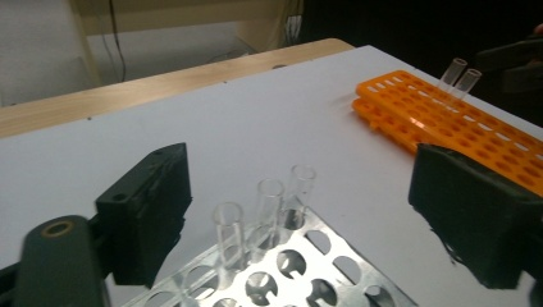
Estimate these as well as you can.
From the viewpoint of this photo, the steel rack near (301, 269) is 16.4 cm away.
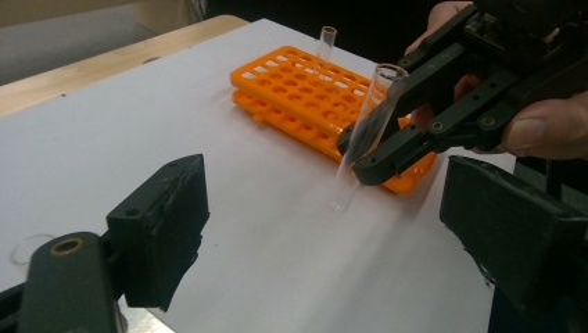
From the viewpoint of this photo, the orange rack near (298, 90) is 34.4 cm away.
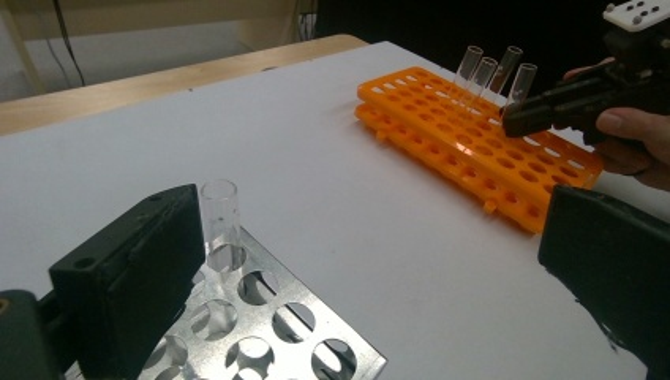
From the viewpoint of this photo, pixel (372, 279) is 26.0 cm away.
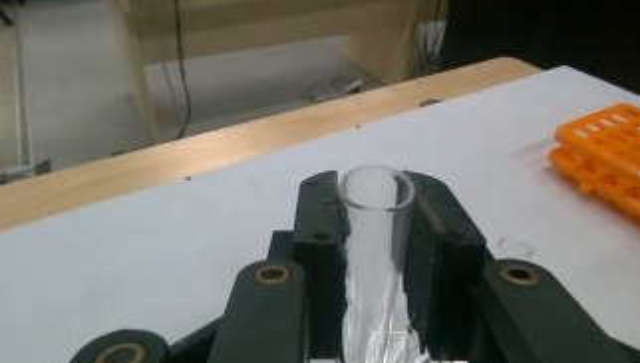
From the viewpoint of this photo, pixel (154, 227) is 35.9 cm away.
